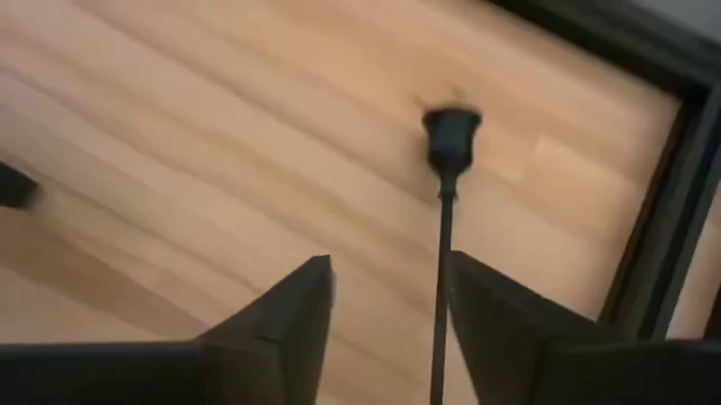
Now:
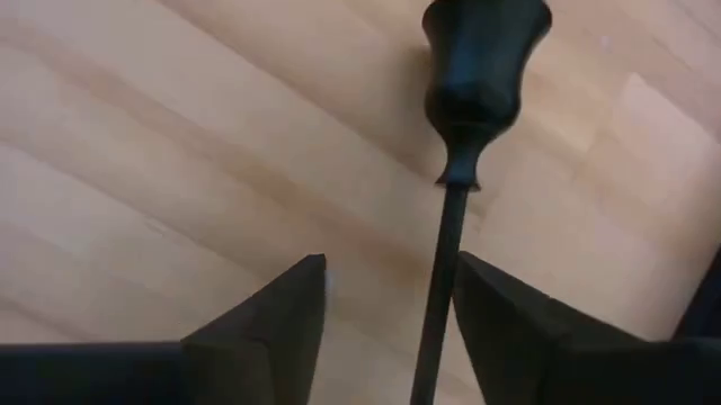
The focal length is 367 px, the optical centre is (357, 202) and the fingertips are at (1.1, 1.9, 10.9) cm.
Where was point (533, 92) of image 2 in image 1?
[479, 149]
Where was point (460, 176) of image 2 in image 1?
[448, 189]
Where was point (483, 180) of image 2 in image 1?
[459, 195]
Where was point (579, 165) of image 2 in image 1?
[515, 188]
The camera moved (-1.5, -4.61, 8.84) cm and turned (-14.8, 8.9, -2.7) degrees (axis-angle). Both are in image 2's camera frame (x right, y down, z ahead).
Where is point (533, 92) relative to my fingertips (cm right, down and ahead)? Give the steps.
Match in image 1: (479, 149)
Lens distortion: small
Without the rotation = (479, 149) rotated by (14.8, -8.9, 2.7) degrees = (429, 55)
Disparity in x = 429 − 533 = -104 px
Pixels from centre = 429 − 357 = 72 px
Depth = (focal length × move right − pixels from centre × move ahead) ÷ disparity = (367 × (-1.5) − 72 × 8.84) ÷ (-104) = (-550.5 − 636.48) ÷ (-104) = -1186.98 ÷ (-104) = 11.4 cm
Right of the camera = (x − centre x) × depth ÷ focal length = (533 − 357) × 11.4 ÷ 367 = 5.5 cm
Down from the camera = (y − centre y) × depth ÷ focal length = (92 − 202) × 11.4 ÷ 367 = -3.4 cm
Offset = (right, down, depth) − fingertips = (5.5, -3.4, 11.4) − (1.1, 1.9, 10.9) = (4.4, -5.3, 0.5) cm
If I closed now, would that point be between the fingertips? no
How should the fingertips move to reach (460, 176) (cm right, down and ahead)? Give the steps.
Match in image 1: (448, 189)
Lens distortion: small
Without the rotation = (448, 189) rotated by (14.8, -8.9, 2.7) degrees = (394, 96)
Disparity in y = 96 − 176 = -80 px
Pixels from centre = 96 − 202 = -106 px
Depth = (focal length × move down − pixels from centre × move ahead) ÷ disparity = (367 × (-4.61) − (-106) × 8.84) ÷ (-80) = (-1691.87 − (-937.04)) ÷ (-80) = -754.83 ÷ (-80) = 9.4 cm
Right of the camera = (x − centre x) × depth ÷ focal length = (460 − 357) × 9.4 ÷ 367 = 2.6 cm
Down from the camera = (y − centre y) × depth ÷ focal length = (176 − 202) × 9.4 ÷ 367 = -0.7 cm
Offset = (right, down, depth) − fingertips = (2.6, -0.7, 9.4) − (1.1, 1.9, 10.9) = (1.5, -2.6, -1.5) cm
If I closed now, would that point be between the fingertips? no
